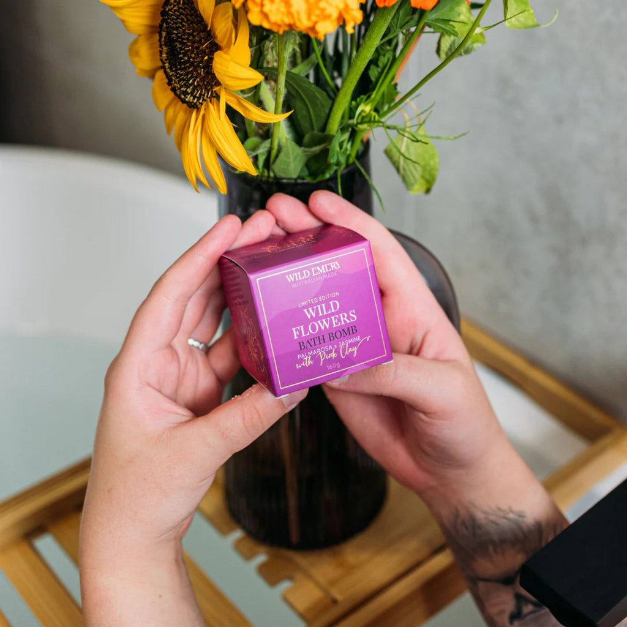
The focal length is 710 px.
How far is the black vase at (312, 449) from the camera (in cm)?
65.4
